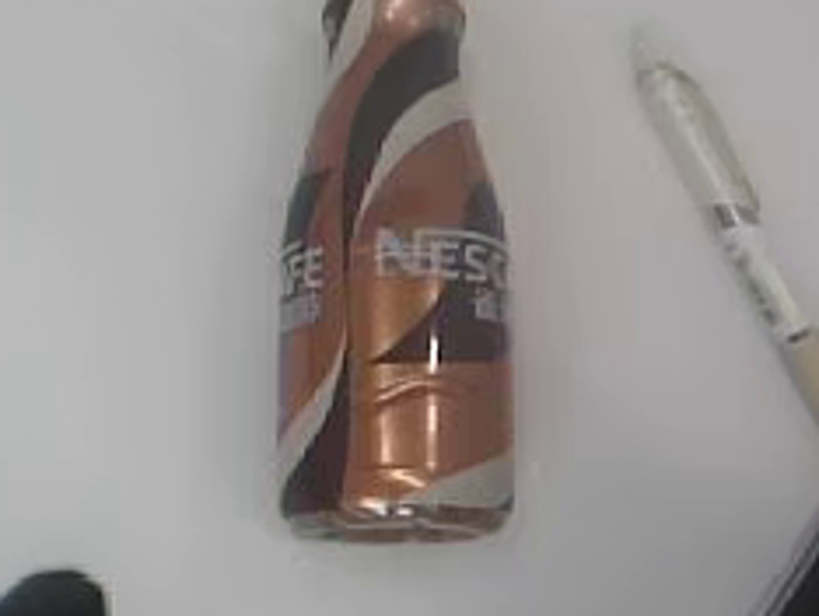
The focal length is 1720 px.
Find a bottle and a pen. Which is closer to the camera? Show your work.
Bottle: pixel (397, 442), depth ~ 39.3 cm
Pen: pixel (715, 180), depth ~ 46.9 cm
Depths: 39.3 < 46.9
Closer: bottle
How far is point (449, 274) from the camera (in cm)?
40.6
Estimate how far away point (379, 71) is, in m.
0.426
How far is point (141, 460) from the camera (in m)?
0.441
